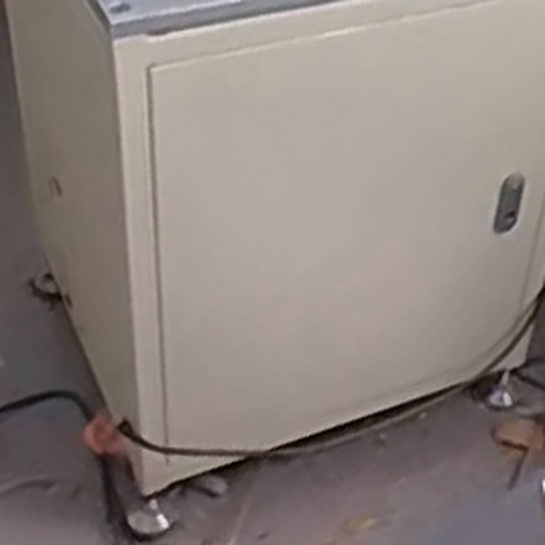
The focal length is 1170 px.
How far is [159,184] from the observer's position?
3.739ft

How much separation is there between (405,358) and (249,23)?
558 mm

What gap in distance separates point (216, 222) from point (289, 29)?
0.790 feet

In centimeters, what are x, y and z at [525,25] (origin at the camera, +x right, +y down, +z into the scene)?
(25.9, -25.2, 116.5)

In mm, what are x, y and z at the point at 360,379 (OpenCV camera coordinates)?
(108, 129, 1433)

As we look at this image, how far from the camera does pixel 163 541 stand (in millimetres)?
1463

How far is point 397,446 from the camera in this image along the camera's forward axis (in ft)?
5.187

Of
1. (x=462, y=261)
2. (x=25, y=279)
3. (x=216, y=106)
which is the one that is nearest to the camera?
(x=216, y=106)

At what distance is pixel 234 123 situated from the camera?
1116 mm

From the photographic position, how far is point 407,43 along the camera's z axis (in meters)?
1.124

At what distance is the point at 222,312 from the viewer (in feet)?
4.259

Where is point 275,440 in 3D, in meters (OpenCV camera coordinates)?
(0.005, 0.203, 1.450)

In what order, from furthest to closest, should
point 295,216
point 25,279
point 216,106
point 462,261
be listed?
point 25,279, point 462,261, point 295,216, point 216,106

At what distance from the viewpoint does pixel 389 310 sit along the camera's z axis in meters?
1.382

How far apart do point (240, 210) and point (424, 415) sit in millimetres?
519

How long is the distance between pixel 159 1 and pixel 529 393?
2.991ft

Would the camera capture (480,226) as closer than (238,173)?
No

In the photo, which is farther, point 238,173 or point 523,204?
point 523,204

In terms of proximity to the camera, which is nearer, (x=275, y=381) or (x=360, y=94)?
(x=360, y=94)

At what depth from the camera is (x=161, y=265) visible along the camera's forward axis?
121.8 centimetres

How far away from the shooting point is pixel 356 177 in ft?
4.060

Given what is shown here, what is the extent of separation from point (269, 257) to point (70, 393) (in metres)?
0.471

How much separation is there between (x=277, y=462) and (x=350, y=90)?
55.0 cm
